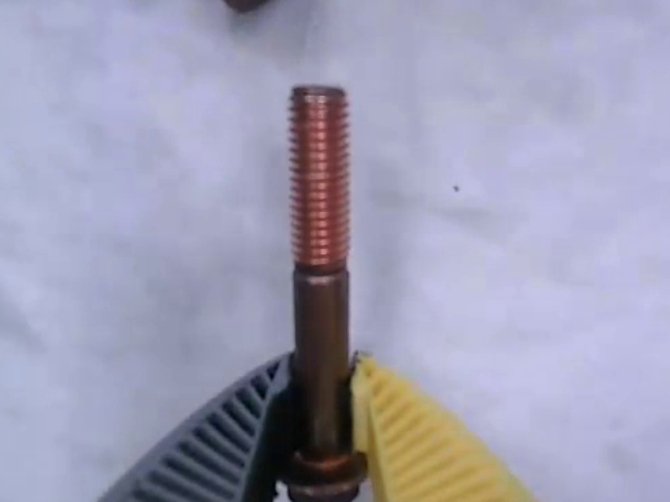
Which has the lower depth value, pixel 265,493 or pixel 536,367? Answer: Pixel 265,493.
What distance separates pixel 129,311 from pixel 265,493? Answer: 6.6 cm.
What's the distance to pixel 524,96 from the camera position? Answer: 10.9 cm.
